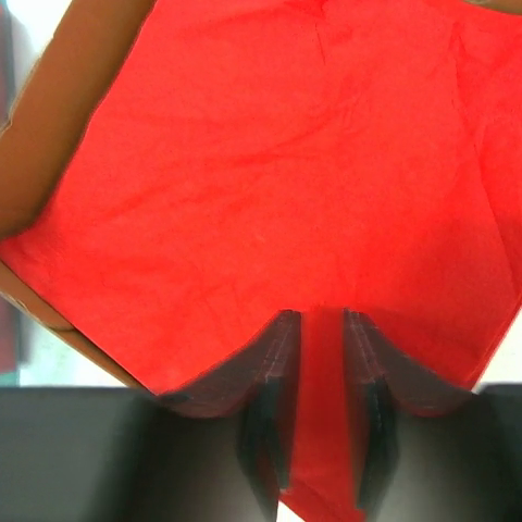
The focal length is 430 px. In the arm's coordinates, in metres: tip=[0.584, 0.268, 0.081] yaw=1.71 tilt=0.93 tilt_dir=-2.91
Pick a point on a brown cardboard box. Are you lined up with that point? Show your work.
Brown cardboard box: pixel (76, 70)
Where the gripper would land, going straight down: (320, 309)
Offset right in the image ≈ -0.109 m
Offset up in the image ≈ 0.105 m
Image right, in the arm's axes = (cos(yaw), sin(yaw)) = (cos(1.71), sin(1.71)) = (-0.139, 0.990)
Image up, in the arm's axes = (-sin(yaw), cos(yaw)) = (-0.990, -0.139)
Move = offset right × image right + offset up × image up = -0.109 × (-0.139, 0.990) + 0.105 × (-0.990, -0.139) = (-0.089, -0.123) m
New position = tip + move = (0.584, 0.268) + (-0.089, -0.123) = (0.495, 0.145) m
Distance to move = √((-0.089)² + (-0.123)²) = 0.152 m
Lined up (within 0.02 m)? 0.152 ≥ 0.02, so no
